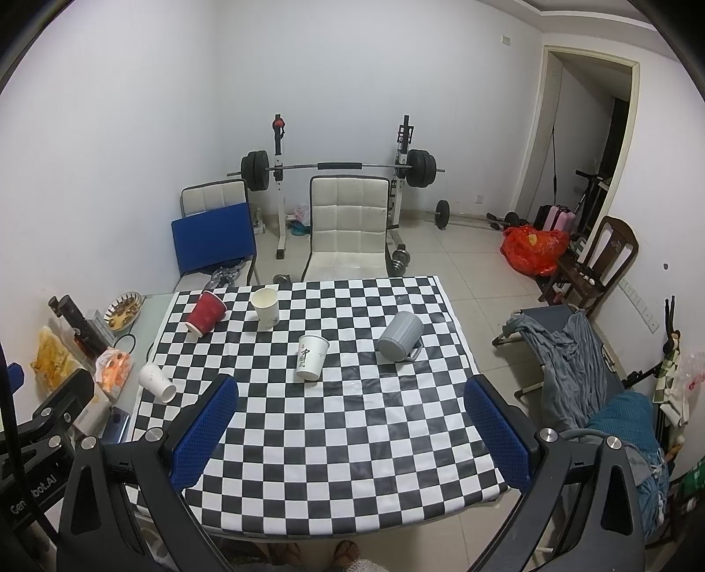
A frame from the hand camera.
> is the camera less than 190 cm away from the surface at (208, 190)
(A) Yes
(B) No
A
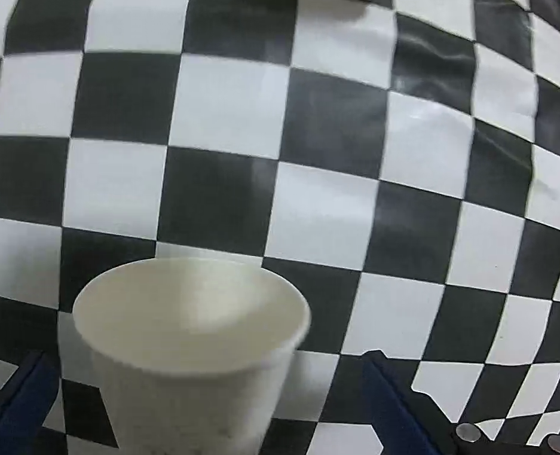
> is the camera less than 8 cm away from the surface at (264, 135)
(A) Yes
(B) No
B
